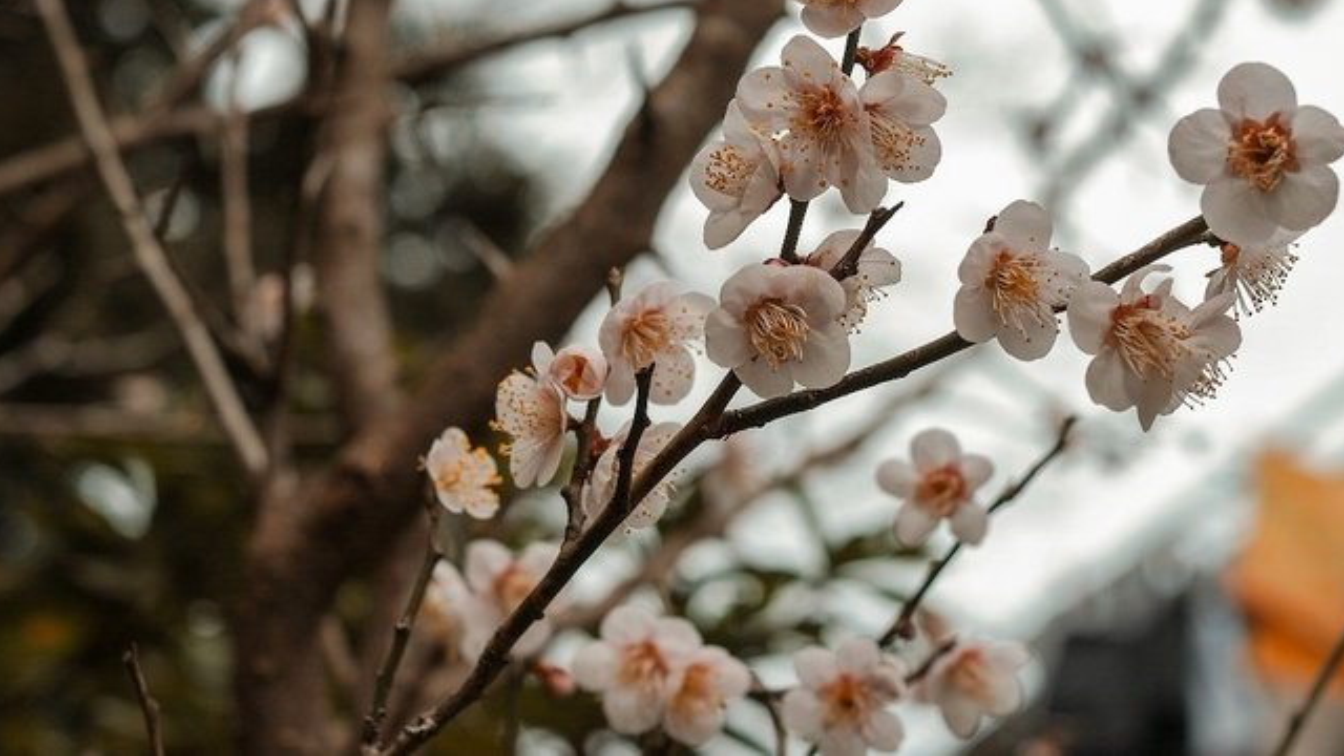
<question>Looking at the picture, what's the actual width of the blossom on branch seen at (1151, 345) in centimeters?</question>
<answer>approximately 2.2cm</answer>
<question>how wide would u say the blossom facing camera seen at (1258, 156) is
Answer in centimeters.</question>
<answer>approximately 2.3cm</answer>
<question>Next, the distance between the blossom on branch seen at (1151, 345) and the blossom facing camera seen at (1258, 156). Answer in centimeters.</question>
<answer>approximately 3.1cm</answer>
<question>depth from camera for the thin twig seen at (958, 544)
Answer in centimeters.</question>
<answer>approximately 44.5cm</answer>
